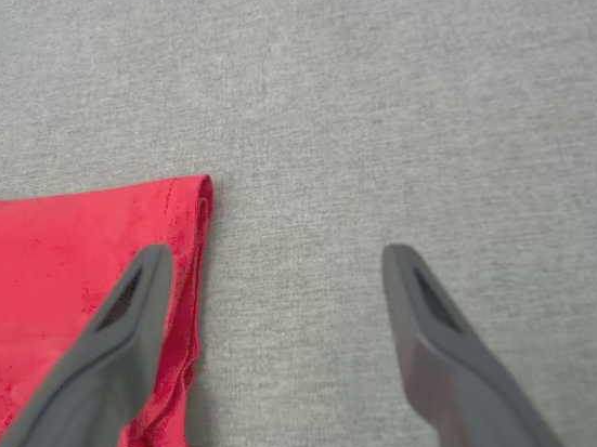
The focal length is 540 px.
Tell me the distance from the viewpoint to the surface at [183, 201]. The surface at [183, 201] sits about 193 mm away.
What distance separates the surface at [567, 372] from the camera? The surface at [567, 372] sits about 158 mm away.
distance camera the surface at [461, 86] It's about 205 mm away.
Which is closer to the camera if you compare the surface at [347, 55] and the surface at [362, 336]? Going with the surface at [362, 336].
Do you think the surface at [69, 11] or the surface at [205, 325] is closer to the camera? That would be the surface at [205, 325].
